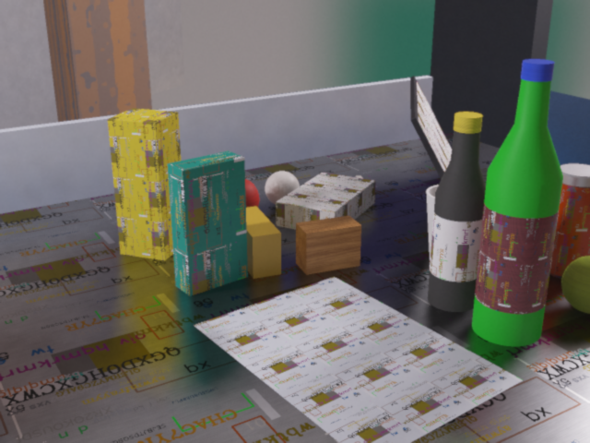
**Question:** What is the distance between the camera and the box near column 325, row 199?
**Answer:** 1.114 meters.

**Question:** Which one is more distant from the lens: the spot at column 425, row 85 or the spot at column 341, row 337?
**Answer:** The spot at column 425, row 85.

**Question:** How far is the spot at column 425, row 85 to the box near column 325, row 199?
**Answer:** 0.666 meters.

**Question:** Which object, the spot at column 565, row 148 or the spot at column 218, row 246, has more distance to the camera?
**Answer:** The spot at column 565, row 148.

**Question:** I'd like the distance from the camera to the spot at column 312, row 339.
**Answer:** 0.811 meters.

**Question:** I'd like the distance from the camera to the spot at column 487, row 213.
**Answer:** 0.772 meters.

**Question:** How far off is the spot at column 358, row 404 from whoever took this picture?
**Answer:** 0.699 meters.

